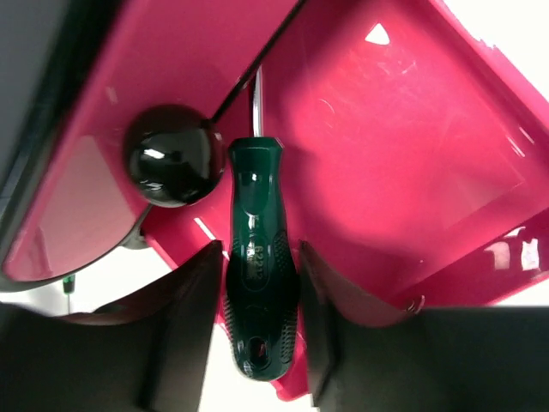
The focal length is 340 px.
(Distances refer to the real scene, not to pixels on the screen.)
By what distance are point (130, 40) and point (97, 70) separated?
0.034 feet

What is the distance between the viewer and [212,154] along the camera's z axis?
3.98 inches

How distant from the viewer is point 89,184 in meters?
0.11

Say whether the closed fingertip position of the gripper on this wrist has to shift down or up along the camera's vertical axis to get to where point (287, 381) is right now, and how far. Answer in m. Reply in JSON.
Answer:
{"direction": "down", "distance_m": 0.075}

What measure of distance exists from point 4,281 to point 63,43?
3.99 inches

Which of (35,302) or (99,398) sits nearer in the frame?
(99,398)

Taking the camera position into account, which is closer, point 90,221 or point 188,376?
point 188,376

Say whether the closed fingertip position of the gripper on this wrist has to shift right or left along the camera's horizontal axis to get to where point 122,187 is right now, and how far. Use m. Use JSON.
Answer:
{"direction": "left", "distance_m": 0.050}

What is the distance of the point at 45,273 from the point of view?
0.453ft

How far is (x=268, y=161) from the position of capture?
0.413 feet

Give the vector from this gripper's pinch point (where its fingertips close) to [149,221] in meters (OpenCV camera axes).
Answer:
(-0.061, -0.011, 0.031)

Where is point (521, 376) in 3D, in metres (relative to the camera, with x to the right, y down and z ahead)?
(0.022, 0.015, 0.030)

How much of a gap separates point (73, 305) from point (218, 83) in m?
0.43

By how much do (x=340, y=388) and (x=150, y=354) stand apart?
36 mm

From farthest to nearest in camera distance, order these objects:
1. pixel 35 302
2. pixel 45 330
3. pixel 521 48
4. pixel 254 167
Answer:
pixel 35 302, pixel 521 48, pixel 254 167, pixel 45 330

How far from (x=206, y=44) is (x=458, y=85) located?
4.84 inches

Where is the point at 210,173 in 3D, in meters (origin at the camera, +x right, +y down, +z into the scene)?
(-0.019, -0.011, 0.102)

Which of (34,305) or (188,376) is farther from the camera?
(34,305)

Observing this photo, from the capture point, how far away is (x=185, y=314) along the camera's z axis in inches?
3.23

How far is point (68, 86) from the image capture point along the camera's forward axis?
0.252ft

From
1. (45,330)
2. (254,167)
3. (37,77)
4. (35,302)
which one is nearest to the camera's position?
(45,330)

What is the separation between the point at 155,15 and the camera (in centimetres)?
7.4

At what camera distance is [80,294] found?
41.7 centimetres

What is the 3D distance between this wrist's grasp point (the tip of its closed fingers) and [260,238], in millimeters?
24

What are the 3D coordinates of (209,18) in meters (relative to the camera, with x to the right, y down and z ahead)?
(-0.017, -0.049, 0.085)

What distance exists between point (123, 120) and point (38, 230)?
0.05 meters

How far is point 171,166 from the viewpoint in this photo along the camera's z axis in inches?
3.71
